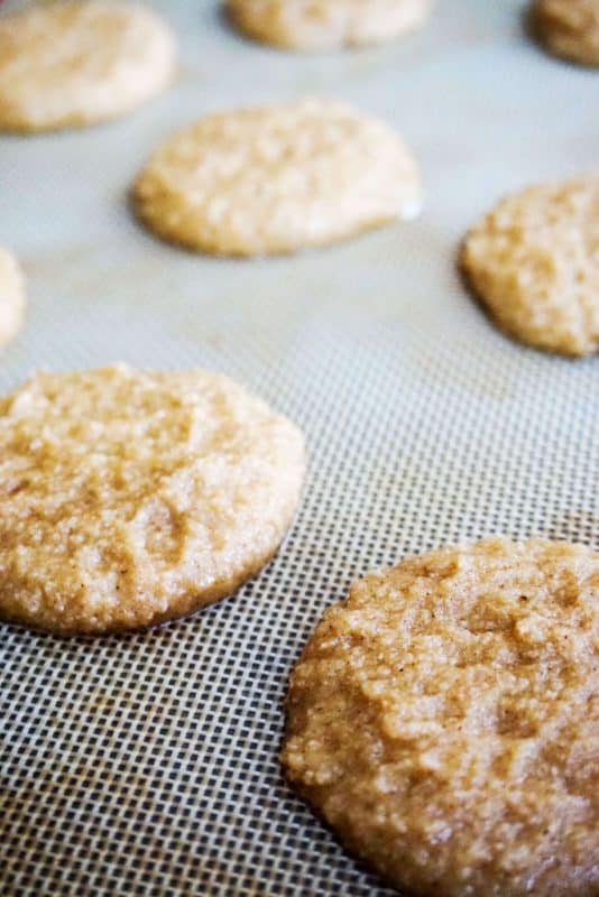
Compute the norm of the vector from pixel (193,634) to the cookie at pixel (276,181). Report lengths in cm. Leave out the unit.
10.9
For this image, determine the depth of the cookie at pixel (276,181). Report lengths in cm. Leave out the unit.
30.8
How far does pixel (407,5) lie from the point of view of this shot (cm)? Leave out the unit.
36.5
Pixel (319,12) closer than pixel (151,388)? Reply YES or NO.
NO.
